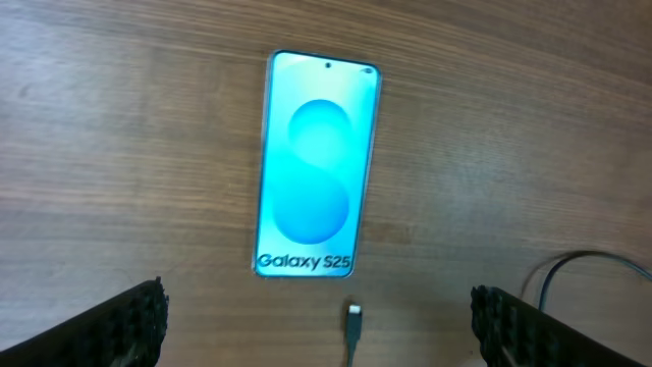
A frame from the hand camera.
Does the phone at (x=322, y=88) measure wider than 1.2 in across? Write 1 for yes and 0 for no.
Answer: 1
